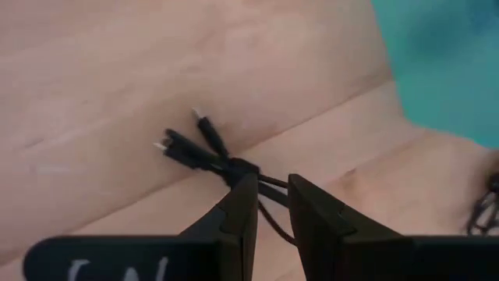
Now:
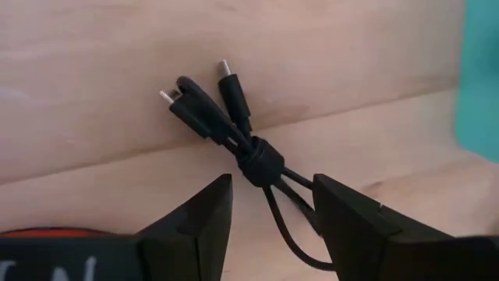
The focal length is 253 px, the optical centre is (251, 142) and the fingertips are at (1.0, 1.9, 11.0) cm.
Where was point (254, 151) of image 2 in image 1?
[232, 169]
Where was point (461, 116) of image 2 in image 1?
[405, 100]
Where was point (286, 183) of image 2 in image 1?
[271, 187]
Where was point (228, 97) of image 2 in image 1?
[206, 134]
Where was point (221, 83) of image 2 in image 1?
[199, 124]
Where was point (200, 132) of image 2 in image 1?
[190, 165]
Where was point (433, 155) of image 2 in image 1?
[393, 137]
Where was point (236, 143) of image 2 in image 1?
[219, 166]
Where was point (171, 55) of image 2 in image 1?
[157, 114]
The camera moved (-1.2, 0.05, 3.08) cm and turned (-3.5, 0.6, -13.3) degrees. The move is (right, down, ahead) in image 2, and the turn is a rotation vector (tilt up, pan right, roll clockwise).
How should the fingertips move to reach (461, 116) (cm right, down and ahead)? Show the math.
Match in image 1: (405, 100)
Lens distortion: small
With the camera's turn undone = (405, 100) rotated by (3.5, -0.6, 13.3) degrees = (410, 121)
Parallax in x = 410 - 461 = -51 px
Pixels from centre = 410 - 251 = 159 px
Depth = (focal length * move right - pixels from centre * move ahead) / parallax = (253 * (-1.2) - 159 * 3.08) / (-51) = (-303.6 - 489.72) / (-51) = -793.32 / (-51) = 15.6 cm
Right of the camera: about 13.1 cm
Down from the camera: about -1.6 cm
Offset = (right, down, depth) - fingertips = (13.1, -1.6, 15.6) - (1.0, 1.9, 11.0) = (12.1, -3.5, 4.6) cm
If I closed now, would that point be between the fingertips? no
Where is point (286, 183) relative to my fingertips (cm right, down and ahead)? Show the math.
Match in image 1: (271, 187)
Lens distortion: small
With the camera's turn undone = (271, 187) rotated by (3.5, -0.6, 13.3) degrees = (259, 174)
Parallax in x = 259 - 286 = -27 px
Pixels from centre = 259 - 251 = 8 px
Depth = (focal length * move right - pixels from centre * move ahead) / parallax = (253 * (-1.2) - 8 * 3.08) / (-27) = (-303.6 - 24.64) / (-27) = -328.24 / (-27) = 12.2 cm
Right of the camera = (x - centre x) * depth / focal length = (286 - 251) * 12.2 / 253 = 1.7 cm
Down from the camera = (y - centre y) * depth / focal length = (183 - 142) * 12.2 / 253 = 2.0 cm
Offset = (right, down, depth) - fingertips = (1.7, 2.0, 12.2) - (1.0, 1.9, 11.0) = (0.7, 0.1, 1.2) cm
If I closed now, would that point be between the fingertips? maybe
